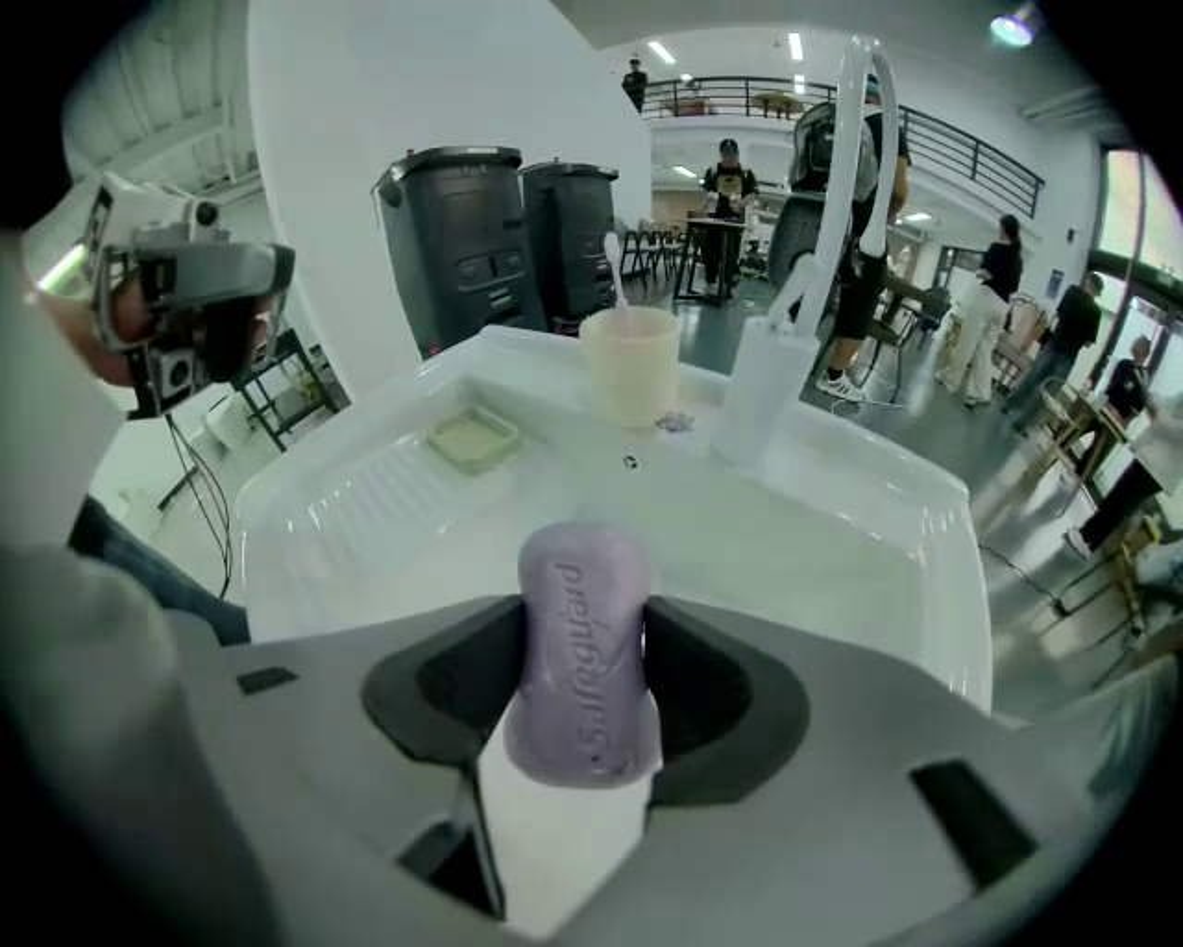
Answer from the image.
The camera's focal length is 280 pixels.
| the dish at (x=474, y=437) aperture needed | 9 centimeters |
| the dish at (x=474, y=437) compared to the slick soap at (x=581, y=627), nearer | The slick soap |
| the slick soap at (x=581, y=627)–the dish at (x=474, y=437) distance | 31 centimeters |
